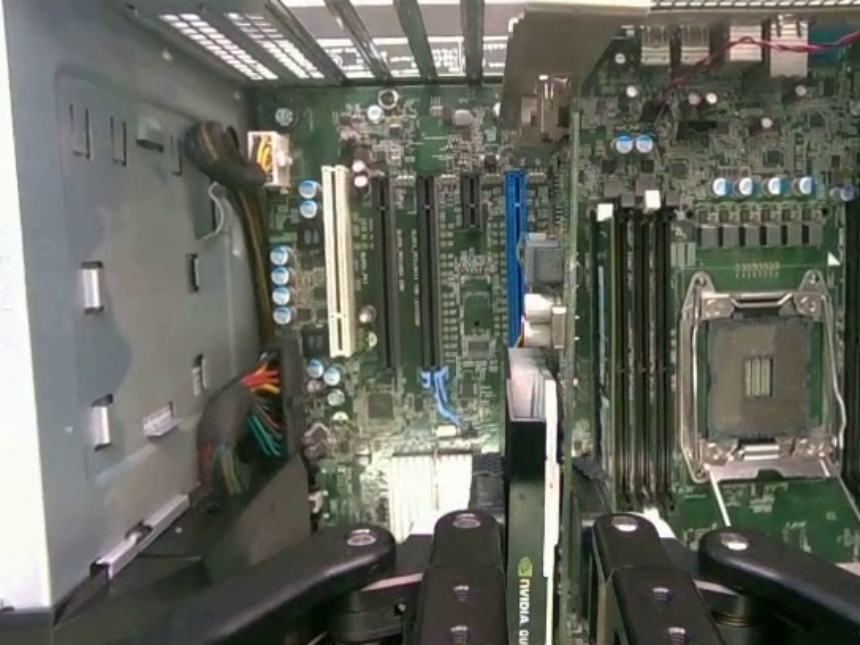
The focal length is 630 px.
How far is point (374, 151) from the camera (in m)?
0.289
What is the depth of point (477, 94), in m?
0.290
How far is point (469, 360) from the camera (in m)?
0.297
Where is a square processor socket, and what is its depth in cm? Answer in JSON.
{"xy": [757, 355], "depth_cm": 30.0}
